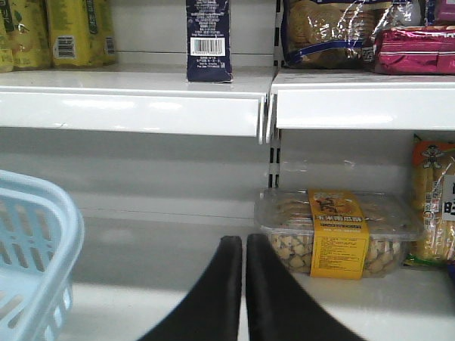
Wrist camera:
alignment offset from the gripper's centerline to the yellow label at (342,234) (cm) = 13.9 to the right; 19.7 down
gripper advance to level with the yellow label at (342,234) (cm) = 34.3
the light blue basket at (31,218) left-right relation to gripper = left
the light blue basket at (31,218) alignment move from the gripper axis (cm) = 19.7 to the left; 10.2 down
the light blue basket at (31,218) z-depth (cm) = 35.7
